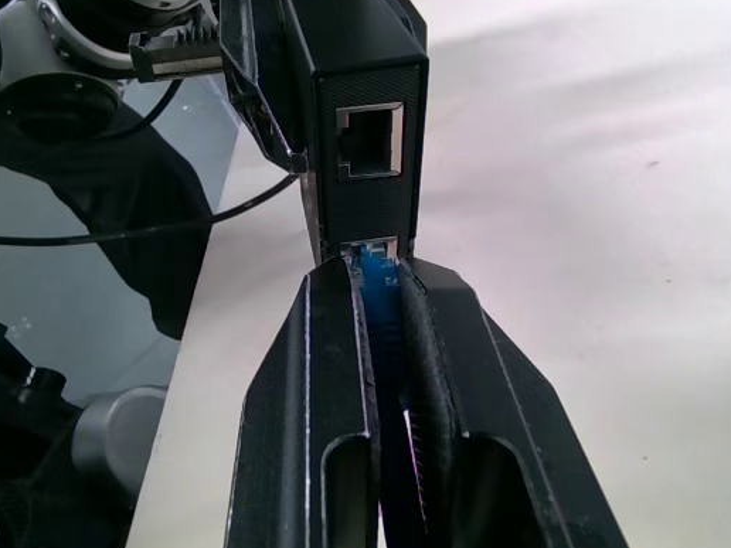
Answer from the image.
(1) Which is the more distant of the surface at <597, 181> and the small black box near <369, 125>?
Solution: Between the surface at <597, 181> and the small black box near <369, 125>, the object deeper in the scene is the surface at <597, 181>.
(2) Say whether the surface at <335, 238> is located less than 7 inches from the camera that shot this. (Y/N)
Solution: Y
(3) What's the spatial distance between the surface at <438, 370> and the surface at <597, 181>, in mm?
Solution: The surface at <597, 181> lies at a distance from the surface at <438, 370> of about 225 millimeters.
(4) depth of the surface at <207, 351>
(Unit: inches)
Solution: The range from the camera to the surface at <207, 351> is 11.0 inches.
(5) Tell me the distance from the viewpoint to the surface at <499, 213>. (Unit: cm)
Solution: The z-distance from the camera to the surface at <499, 213> is 26.9 centimeters.
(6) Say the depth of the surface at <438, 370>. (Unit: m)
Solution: The distance between the lens and the surface at <438, 370> is 0.066 meters.
